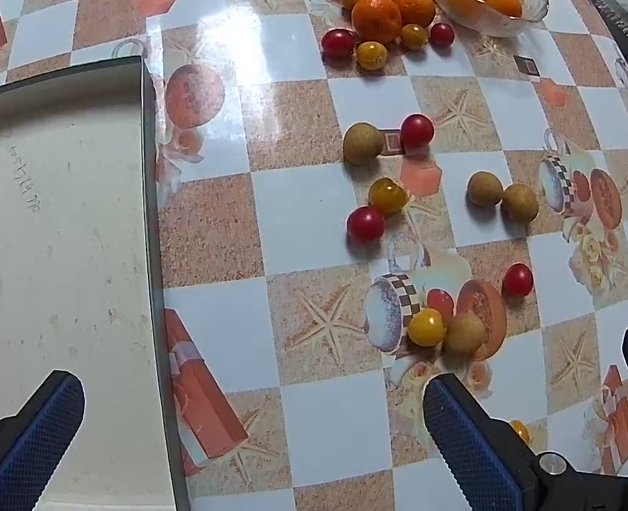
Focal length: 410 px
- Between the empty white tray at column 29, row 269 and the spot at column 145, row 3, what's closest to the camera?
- the empty white tray at column 29, row 269
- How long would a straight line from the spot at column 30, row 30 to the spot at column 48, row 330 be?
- 261 mm
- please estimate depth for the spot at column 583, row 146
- 300 mm
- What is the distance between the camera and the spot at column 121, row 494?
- 203 mm
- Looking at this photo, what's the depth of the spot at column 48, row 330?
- 212 mm
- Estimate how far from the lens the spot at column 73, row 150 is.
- 235 mm
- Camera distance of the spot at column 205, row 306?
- 236 mm
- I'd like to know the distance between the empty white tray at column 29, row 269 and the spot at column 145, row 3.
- 230 mm
